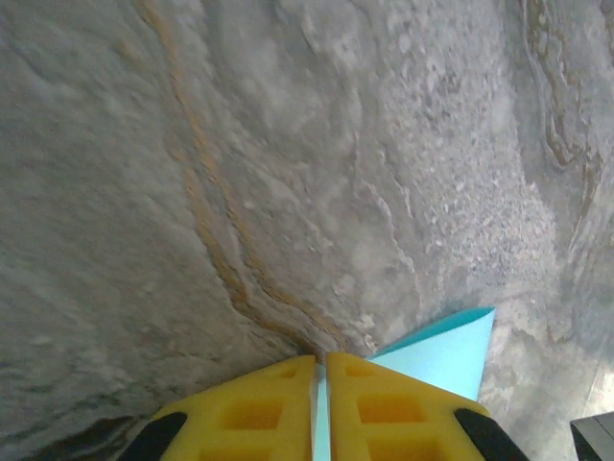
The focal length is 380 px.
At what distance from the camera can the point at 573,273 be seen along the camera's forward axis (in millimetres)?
189

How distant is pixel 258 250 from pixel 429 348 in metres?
0.07

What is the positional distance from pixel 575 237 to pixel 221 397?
18.2cm

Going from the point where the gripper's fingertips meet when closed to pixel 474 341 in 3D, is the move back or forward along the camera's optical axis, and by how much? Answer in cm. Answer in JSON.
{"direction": "forward", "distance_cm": 4.4}

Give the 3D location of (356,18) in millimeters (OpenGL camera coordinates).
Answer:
(9, 43, -76)

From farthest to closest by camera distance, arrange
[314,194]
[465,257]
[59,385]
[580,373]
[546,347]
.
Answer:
[580,373] → [546,347] → [465,257] → [314,194] → [59,385]

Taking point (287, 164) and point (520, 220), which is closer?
point (287, 164)

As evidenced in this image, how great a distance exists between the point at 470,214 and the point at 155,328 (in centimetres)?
9.7

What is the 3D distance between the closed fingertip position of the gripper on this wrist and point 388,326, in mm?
27

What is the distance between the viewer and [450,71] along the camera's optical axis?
0.317ft

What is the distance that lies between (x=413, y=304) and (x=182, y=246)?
0.07 meters

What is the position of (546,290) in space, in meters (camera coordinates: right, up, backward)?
(0.109, -0.028, -0.174)

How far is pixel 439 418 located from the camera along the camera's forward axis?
60mm

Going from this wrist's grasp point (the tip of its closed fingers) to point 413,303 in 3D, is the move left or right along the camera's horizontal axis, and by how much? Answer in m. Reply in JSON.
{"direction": "right", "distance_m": 0.029}

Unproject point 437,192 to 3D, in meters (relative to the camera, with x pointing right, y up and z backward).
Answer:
(0.036, 0.011, -0.106)

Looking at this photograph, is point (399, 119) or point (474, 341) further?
point (474, 341)

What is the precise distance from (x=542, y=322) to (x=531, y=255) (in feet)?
0.16

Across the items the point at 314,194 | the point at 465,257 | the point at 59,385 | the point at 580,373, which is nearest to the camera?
the point at 59,385

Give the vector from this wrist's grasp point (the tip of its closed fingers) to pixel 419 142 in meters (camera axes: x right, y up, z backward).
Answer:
(0.026, 0.058, -0.004)

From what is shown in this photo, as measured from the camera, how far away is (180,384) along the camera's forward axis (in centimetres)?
7.3

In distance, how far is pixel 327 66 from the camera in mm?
75

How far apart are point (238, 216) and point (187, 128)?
1.8 centimetres

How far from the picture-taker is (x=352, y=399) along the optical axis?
6.7cm

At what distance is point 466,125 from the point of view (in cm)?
10.6

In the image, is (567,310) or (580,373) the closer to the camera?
(567,310)

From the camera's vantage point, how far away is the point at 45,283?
0.182ft

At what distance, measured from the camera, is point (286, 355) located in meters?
0.09
